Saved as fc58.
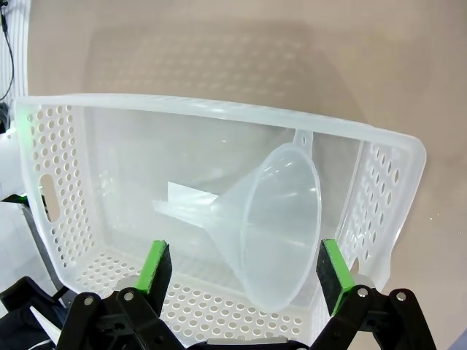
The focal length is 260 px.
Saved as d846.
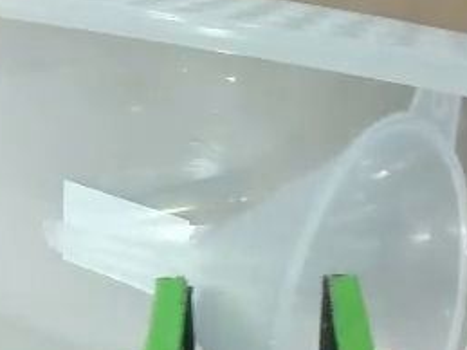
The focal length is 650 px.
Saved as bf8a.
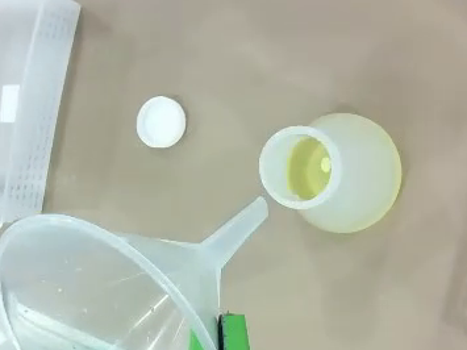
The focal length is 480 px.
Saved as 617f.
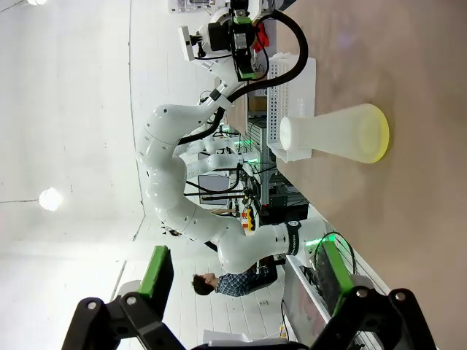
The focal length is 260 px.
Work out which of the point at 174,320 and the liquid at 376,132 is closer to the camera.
the liquid at 376,132
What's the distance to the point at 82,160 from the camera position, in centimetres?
about 447.5 cm
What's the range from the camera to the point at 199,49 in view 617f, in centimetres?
about 50.2 cm
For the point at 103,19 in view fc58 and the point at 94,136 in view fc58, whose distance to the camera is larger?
the point at 94,136 in view fc58
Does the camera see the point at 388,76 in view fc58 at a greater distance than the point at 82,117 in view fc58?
no
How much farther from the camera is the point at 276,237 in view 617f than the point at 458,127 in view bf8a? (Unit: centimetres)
49.0 cm
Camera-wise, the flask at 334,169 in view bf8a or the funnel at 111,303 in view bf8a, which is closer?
the funnel
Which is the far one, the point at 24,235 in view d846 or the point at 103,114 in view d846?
the point at 24,235 in view d846
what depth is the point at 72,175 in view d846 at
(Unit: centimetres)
about 23.6 cm
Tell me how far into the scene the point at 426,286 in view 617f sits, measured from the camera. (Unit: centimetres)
about 28.8 cm
